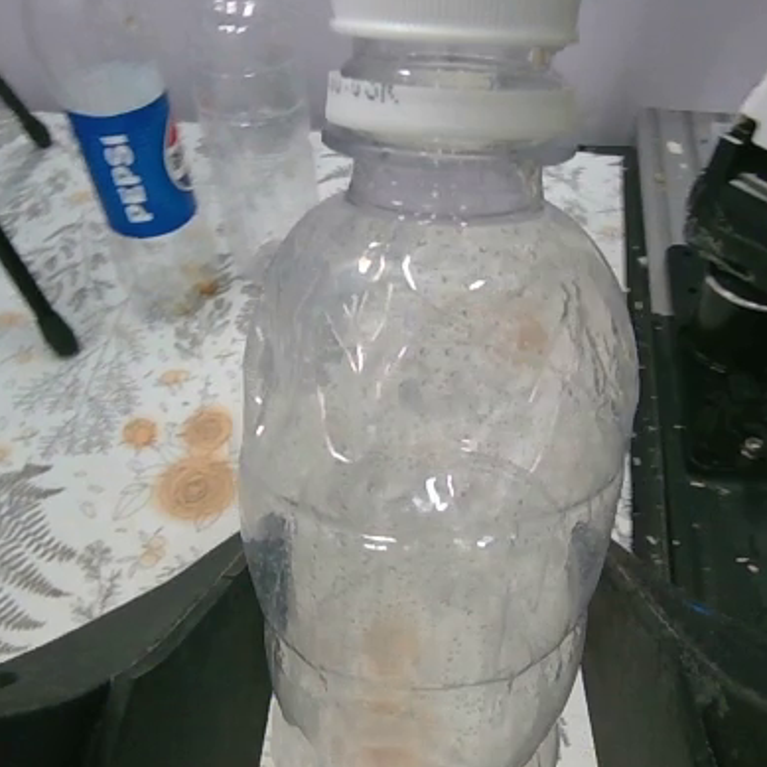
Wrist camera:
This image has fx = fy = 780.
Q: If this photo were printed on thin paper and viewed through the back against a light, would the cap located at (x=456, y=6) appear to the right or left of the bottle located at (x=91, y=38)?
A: left
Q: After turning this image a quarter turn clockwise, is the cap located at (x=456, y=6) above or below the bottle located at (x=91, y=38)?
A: below
